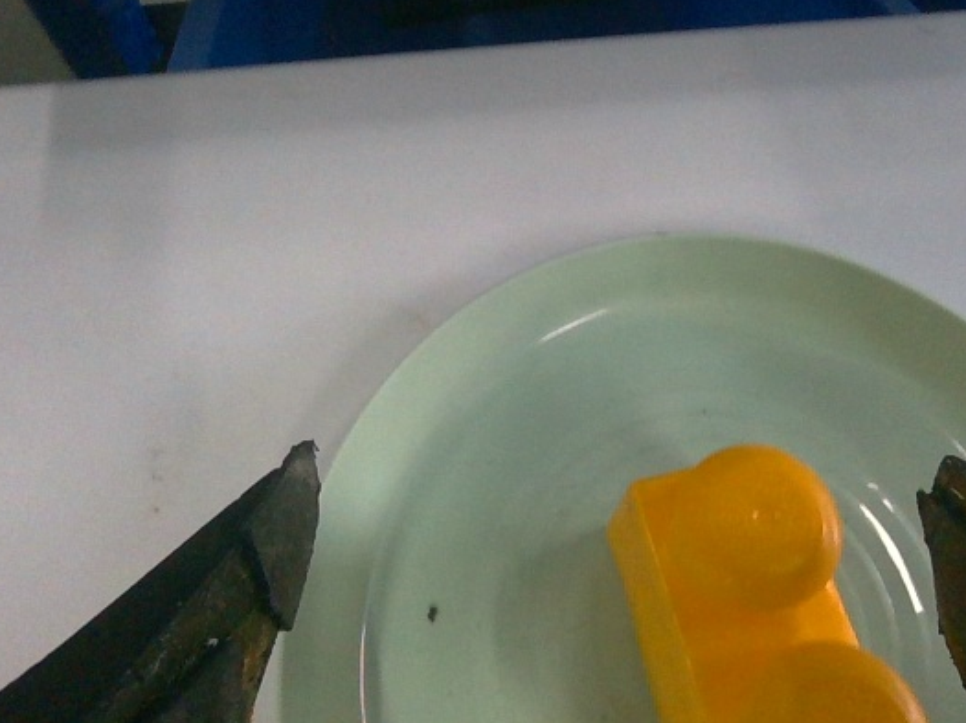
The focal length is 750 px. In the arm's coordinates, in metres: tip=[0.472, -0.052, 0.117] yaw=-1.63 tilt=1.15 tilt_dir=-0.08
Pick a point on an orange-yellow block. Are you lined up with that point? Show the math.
Orange-yellow block: at (724, 544)
Going straight down, the gripper lands at: (590, 628)
Offset right in the picture ≈ 0.019 m
Offset up in the picture ≈ 0.000 m
Picture right, in the arm's axes = (cos(yaw), sin(yaw)) = (cos(-1.63), sin(-1.63)) = (-0.059, -0.998)
Picture up, in the arm's axes = (-sin(yaw), cos(yaw)) = (0.998, -0.059)
Move = offset right × picture right + offset up × picture up = 0.019 × (-0.059, -0.998) + 0.000 × (0.998, -0.059) = (-0.001, -0.019) m
Target = tip + move = (0.472, -0.052) + (-0.001, -0.019) = (0.471, -0.071) m
Distance to move = √((-0.001)² + (-0.019)²) = 0.019 m
Lined up (within 0.02 m)? 0.019 < 0.02, so yes
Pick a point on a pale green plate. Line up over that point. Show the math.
Pale green plate: at (467, 626)
Going straight down, the gripper lands at: (590, 628)
Offset right in the picture ≈ -0.027 m
Offset up in the picture ≈ 0.000 m
Picture right, in the arm's axes = (cos(yaw), sin(yaw)) = (cos(-1.63), sin(-1.63)) = (-0.059, -0.998)
Picture up, in the arm's axes = (-sin(yaw), cos(yaw)) = (0.998, -0.059)
Move = offset right × picture right + offset up × picture up = -0.027 × (-0.059, -0.998) + 0.000 × (0.998, -0.059) = (0.002, 0.027) m
Target = tip + move = (0.472, -0.052) + (0.002, 0.027) = (0.474, -0.025) m
Distance to move = √(0.002² + 0.027²) = 0.027 m
Lined up to begin with (within 0.02 m)? 0.027 ≥ 0.02, so no
